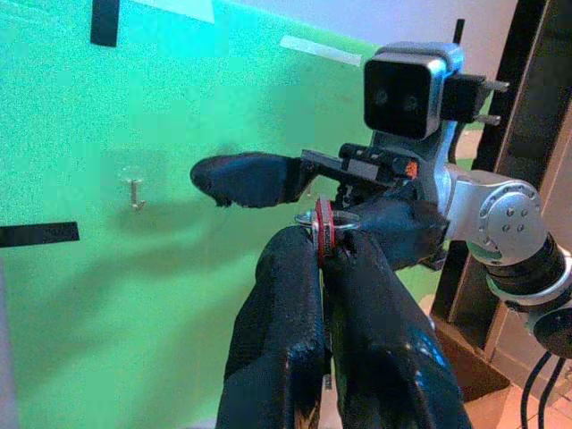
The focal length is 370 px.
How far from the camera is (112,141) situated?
30.0cm

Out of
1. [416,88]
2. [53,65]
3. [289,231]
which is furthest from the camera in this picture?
[53,65]

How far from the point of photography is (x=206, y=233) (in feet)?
1.233

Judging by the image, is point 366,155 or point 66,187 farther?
point 66,187

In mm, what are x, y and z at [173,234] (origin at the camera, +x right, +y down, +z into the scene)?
(-113, 20, 356)

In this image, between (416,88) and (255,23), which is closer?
(416,88)

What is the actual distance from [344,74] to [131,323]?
34.9 cm

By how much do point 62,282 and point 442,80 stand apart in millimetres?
329

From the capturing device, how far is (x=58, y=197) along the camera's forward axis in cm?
29.2

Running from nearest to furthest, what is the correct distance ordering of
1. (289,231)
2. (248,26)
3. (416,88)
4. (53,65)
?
1. (289,231)
2. (416,88)
3. (53,65)
4. (248,26)

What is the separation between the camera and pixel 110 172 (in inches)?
12.08

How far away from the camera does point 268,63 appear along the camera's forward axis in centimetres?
35.6

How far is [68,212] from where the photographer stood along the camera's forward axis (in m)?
0.299

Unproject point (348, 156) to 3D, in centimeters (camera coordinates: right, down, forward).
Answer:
(3.2, -3.2, 20.1)

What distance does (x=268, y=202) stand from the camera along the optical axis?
0.190 m

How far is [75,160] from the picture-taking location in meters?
0.290

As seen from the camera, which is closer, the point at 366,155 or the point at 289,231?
the point at 289,231

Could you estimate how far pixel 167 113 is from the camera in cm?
31.8

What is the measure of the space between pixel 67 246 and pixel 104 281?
1.85 inches

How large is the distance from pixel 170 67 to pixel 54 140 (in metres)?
0.108

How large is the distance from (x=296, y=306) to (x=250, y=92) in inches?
12.65

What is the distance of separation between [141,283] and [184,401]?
0.573 ft

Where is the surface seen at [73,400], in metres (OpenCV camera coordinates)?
(-0.210, 0.182, 0.354)
